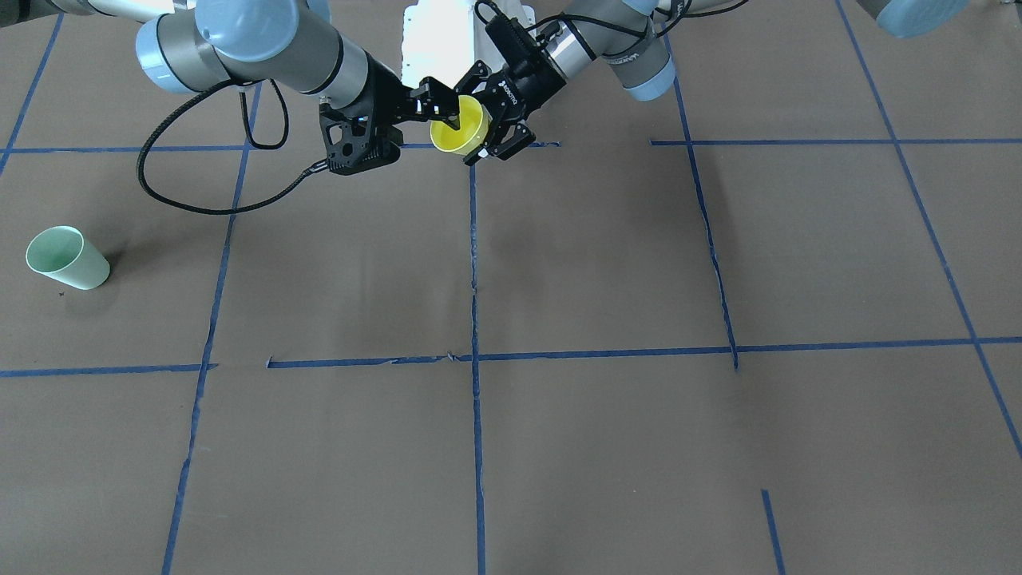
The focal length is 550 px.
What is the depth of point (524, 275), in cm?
89.7
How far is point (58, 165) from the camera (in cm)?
93.6
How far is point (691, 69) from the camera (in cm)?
109.7
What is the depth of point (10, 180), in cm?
92.4
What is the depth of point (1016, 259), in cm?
95.6
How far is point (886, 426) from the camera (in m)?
0.818
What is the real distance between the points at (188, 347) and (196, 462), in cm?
17.1
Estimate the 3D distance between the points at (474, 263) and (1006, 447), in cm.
84.0
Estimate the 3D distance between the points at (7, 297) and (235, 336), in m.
0.358
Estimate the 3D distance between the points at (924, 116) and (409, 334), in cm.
106.6
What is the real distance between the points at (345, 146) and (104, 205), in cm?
59.0
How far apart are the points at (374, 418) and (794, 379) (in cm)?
63.3
